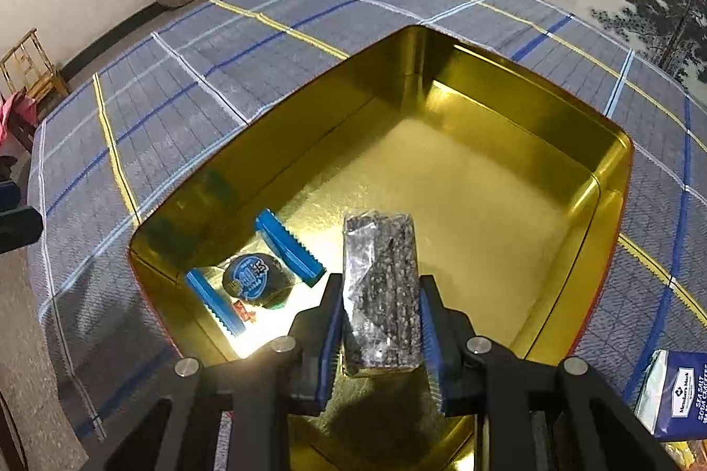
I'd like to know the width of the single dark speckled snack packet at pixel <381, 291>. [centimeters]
3
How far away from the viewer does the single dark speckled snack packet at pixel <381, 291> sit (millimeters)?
105
